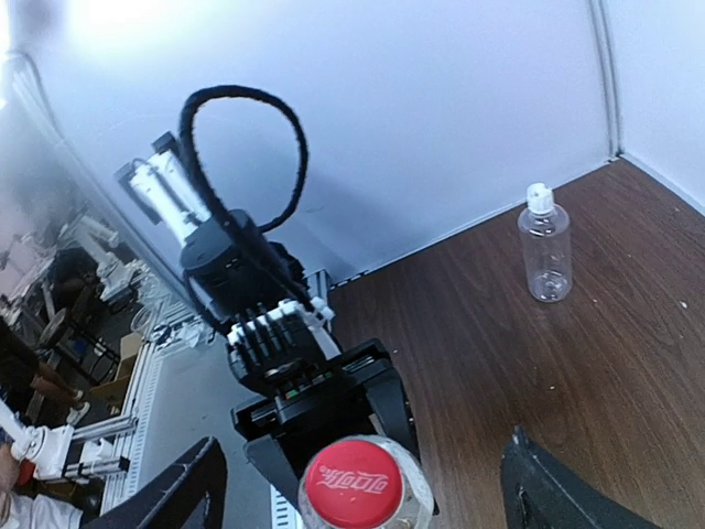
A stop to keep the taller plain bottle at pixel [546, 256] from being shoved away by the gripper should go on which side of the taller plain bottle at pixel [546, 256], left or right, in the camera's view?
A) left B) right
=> B
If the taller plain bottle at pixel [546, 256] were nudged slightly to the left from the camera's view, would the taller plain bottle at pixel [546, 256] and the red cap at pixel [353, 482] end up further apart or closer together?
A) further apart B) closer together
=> B
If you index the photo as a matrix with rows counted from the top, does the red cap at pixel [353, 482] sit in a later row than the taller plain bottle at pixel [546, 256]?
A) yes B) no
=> A
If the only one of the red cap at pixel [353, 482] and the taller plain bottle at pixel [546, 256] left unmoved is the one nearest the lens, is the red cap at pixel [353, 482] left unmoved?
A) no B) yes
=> B
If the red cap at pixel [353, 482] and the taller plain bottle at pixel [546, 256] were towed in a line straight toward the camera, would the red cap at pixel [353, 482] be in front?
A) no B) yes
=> B
